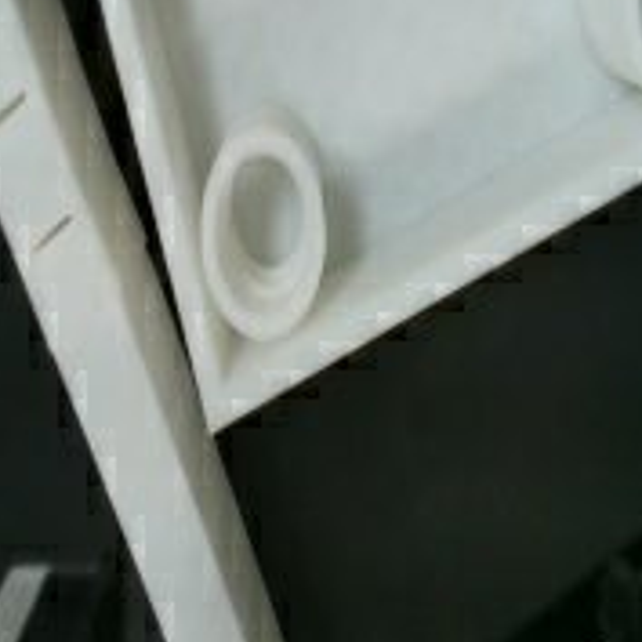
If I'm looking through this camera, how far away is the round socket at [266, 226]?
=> around 0.173 meters
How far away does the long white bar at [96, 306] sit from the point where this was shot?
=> around 0.153 meters
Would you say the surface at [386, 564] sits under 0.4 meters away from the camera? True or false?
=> true
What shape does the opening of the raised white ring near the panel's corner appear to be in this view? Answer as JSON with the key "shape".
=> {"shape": "oval"}
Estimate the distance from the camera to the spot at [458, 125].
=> around 0.172 meters
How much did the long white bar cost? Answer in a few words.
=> Can't tell from the photo.
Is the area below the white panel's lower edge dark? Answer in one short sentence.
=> Yes, it is very dark there.
